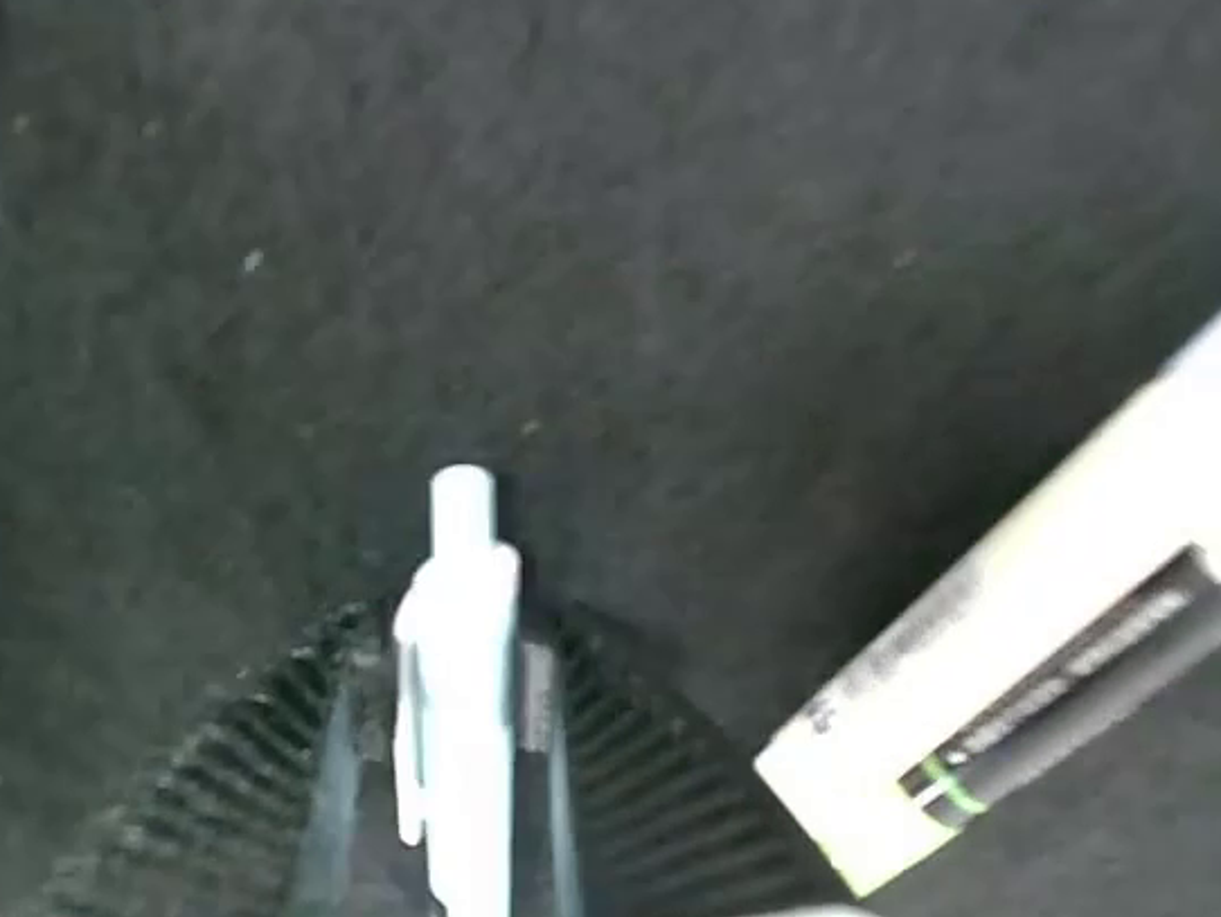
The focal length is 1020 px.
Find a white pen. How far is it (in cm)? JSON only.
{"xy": [453, 746], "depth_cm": 12.0}
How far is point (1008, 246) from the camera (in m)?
0.093
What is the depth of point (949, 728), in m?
0.114
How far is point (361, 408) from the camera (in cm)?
10.7
